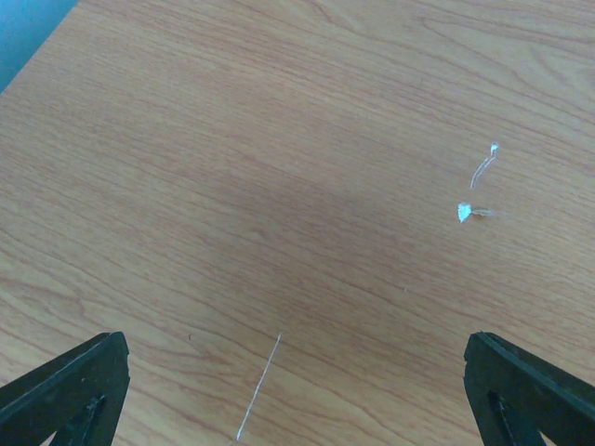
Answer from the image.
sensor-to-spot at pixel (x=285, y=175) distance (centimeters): 16
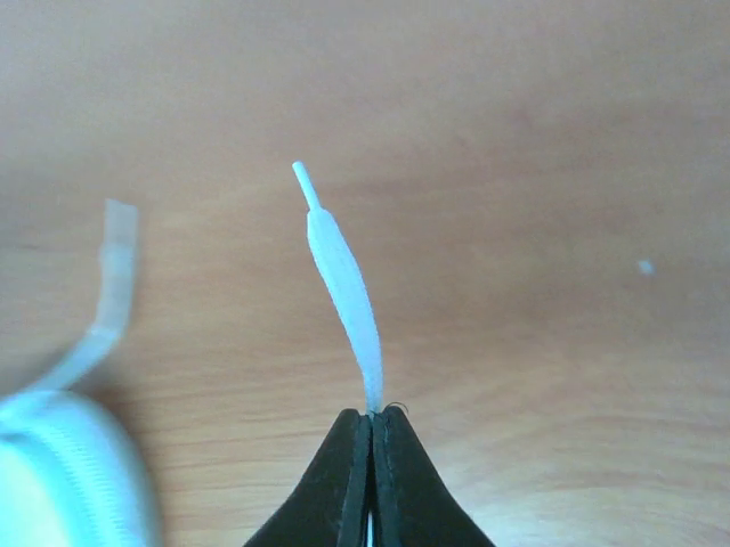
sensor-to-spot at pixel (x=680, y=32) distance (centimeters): 16
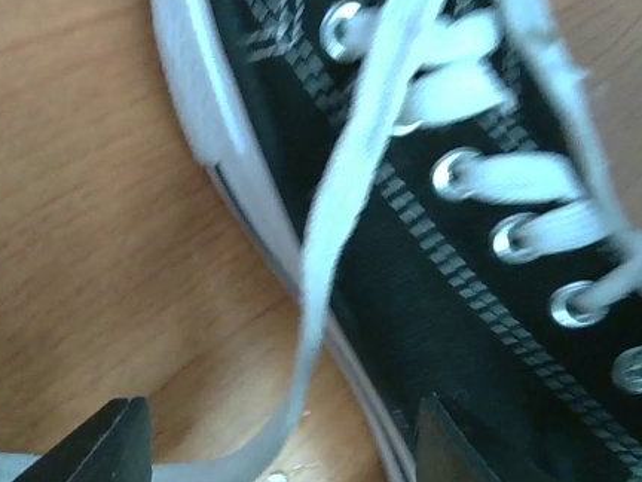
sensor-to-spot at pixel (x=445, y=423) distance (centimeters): 9
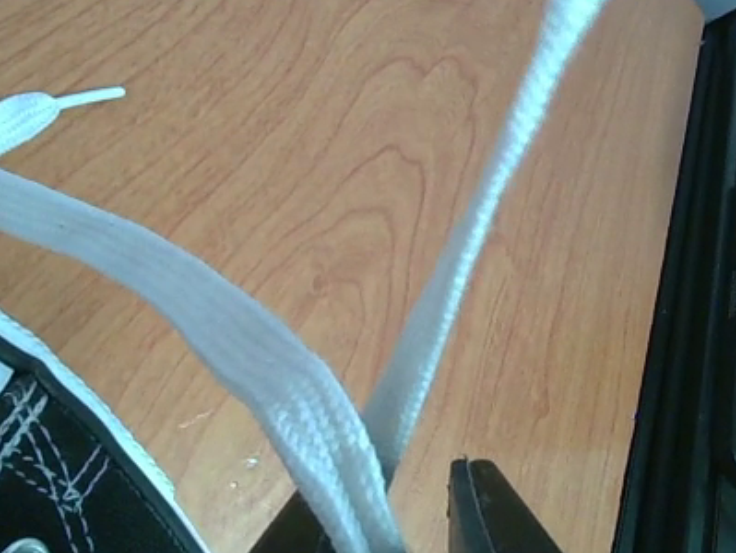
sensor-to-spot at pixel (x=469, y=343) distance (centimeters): 23
